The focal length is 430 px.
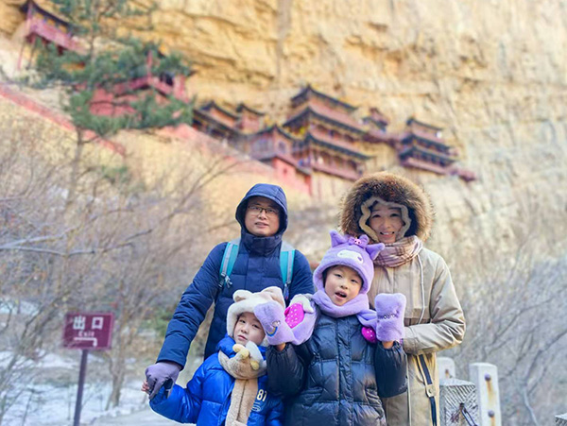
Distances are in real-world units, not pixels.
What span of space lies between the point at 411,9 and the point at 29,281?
30094 millimetres

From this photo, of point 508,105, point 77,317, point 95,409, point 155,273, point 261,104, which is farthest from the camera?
point 508,105

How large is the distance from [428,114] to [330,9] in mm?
9814

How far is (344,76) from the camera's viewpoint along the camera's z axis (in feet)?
90.5

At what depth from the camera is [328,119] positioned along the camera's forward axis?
25188 mm

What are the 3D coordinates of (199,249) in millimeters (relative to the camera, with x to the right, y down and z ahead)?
(-1821, 803, 9336)

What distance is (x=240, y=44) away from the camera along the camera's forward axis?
25016mm

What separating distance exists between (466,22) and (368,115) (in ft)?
34.1

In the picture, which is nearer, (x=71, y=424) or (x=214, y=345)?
(x=214, y=345)

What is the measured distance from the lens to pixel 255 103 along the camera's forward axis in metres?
26.2

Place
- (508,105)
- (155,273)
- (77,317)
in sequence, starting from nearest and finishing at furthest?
(77,317)
(155,273)
(508,105)

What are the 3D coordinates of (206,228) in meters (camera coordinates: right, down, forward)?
(-1.81, 0.36, 10.10)

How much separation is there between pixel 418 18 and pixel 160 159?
916 inches

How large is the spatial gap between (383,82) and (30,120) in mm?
25064

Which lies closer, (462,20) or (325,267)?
(325,267)

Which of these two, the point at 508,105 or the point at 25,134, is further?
the point at 508,105

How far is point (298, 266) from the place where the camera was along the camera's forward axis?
2170 mm

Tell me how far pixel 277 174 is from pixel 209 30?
1020 centimetres

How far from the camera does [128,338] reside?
7.09 meters

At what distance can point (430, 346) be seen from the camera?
1786 millimetres

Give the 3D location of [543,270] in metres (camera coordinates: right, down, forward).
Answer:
(4.14, 0.92, 6.82)

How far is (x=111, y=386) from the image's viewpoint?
25.1ft

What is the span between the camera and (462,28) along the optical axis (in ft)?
98.4
